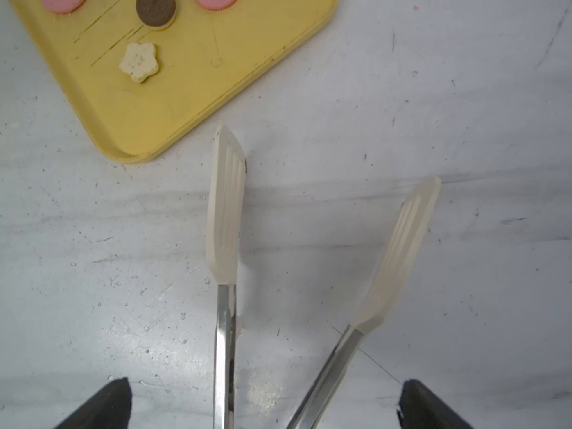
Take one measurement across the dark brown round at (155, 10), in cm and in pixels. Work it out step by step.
True size ≈ 3.3 cm
Opposite edges: (136, 10), (175, 10)
Size in pixels = 175 - 136 = 39 px
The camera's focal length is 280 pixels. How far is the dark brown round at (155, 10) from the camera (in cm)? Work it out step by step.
Depth = focal length * true size / size in pixels = 280 * 3.3 / 39 = 23.7 cm
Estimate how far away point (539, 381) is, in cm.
17.6
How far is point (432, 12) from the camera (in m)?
0.21
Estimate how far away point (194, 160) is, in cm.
21.3
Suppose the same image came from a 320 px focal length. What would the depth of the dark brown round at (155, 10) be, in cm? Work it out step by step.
Depth = focal length * true size / size in pixels = 320 * 3.3 / 39 = 27.1 cm
